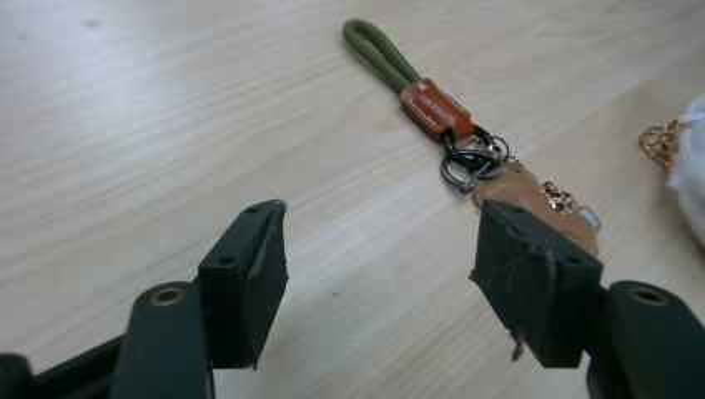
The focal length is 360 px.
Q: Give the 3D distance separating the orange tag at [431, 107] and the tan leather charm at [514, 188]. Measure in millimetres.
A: Straight line: 57 mm.
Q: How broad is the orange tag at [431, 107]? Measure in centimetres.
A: Probably around 2.1 cm.
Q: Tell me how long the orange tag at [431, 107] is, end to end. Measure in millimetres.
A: Maybe 40 mm.
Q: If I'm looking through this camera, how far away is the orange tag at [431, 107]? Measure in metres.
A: 0.182 m from the camera.
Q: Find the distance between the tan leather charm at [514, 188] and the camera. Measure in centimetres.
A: Around 16.5 cm.
